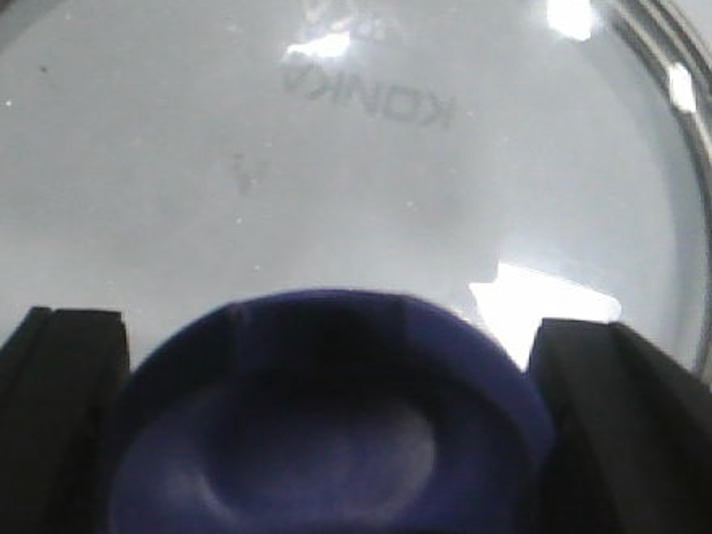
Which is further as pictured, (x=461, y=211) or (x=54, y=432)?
(x=461, y=211)

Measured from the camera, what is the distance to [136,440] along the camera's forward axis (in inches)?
3.71

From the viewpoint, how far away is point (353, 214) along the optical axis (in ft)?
0.508

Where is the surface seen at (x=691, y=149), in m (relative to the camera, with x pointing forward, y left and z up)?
(0.153, -0.064, 0.022)

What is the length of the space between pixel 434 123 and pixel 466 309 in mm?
39

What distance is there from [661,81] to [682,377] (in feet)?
0.245

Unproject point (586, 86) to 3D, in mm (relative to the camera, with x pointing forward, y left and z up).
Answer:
(150, -44, 34)

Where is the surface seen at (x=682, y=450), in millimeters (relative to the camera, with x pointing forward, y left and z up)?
(89, -35, -19)

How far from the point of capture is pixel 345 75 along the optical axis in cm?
14.6

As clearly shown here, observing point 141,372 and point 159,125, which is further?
point 159,125

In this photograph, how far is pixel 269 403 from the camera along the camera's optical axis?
9.7 cm

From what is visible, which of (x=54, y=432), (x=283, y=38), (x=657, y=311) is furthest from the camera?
(x=657, y=311)

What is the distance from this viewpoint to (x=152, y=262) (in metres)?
0.155

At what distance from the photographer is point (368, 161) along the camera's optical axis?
152mm

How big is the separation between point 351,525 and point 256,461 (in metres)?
0.015

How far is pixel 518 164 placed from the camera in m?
0.155

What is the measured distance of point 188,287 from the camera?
0.157 meters

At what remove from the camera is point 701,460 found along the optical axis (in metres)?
0.086

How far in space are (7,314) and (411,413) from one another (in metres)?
0.093

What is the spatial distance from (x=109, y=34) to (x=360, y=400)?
8.3 centimetres

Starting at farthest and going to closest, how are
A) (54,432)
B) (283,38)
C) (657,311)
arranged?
(657,311) → (283,38) → (54,432)

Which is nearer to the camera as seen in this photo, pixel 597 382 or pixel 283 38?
pixel 597 382

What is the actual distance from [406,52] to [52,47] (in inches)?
2.55
